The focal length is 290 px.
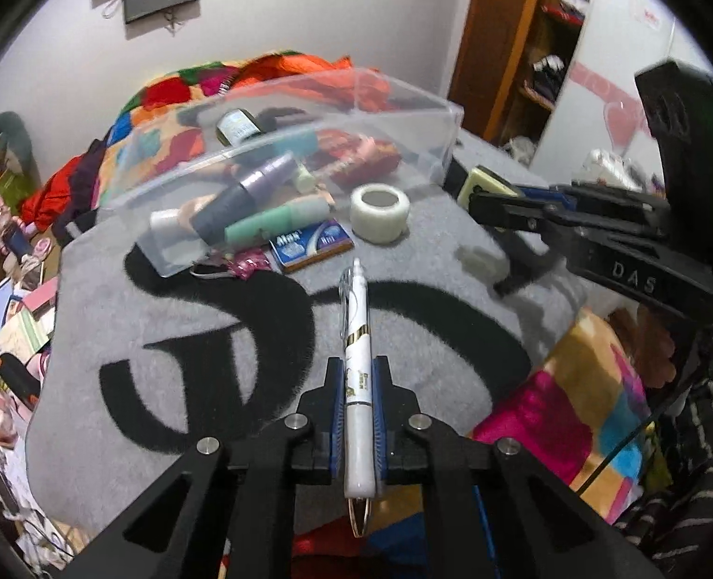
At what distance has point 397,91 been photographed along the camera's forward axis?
234 mm

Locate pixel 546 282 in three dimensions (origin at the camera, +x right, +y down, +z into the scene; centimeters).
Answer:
(14.2, -0.5, 18.2)

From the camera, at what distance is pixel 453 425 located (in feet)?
0.41

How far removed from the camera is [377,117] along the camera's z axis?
16.5 centimetres

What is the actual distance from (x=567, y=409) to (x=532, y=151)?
5.328ft

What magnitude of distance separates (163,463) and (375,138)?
23.3 centimetres

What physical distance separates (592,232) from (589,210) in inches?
2.59

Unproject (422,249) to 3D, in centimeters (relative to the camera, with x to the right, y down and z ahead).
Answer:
(4.6, -2.8, 19.5)

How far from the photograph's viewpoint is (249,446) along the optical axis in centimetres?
7.0

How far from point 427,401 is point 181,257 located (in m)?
0.18

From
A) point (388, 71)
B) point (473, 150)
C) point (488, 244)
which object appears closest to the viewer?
point (488, 244)

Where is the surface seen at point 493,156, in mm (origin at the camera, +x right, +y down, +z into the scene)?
(165, -162, 295)

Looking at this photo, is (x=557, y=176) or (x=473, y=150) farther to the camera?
(x=557, y=176)

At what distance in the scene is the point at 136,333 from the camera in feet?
0.47

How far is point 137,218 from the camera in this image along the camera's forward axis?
0.13 metres

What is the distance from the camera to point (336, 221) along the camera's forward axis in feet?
0.64

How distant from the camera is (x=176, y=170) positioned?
0.13 metres

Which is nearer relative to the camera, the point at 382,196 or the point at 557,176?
the point at 382,196

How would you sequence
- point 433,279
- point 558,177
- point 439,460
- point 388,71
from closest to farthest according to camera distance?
point 439,460 < point 433,279 < point 558,177 < point 388,71

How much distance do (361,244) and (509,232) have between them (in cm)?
12.8

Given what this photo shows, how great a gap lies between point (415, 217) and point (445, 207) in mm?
33

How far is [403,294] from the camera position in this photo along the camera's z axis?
0.17 metres

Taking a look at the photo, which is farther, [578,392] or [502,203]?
[578,392]
